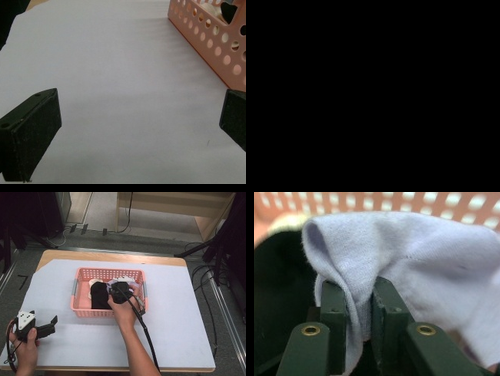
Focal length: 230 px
Need depth of the pale white cloth at (430, 257) from the camera. (in mm) Return JSON.
Answer:
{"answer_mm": 112}
What distance is there between the black cloth at (267, 294) and the pale white cloth at (430, 257) in mm? Return JSON.
Answer:
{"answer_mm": 105}
How far from the camera would you say the black cloth at (267, 294) is in mm? Return JSON.
Answer:
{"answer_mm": 144}
Please tell me the depth of the spot at pixel (260, 280) as seen from the camera. (in mm) Return JSON.
Answer:
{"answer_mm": 141}
I'm checking: the spot at pixel (467, 324) further than 300 millimetres from the camera? Return JSON.
Answer:
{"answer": false}
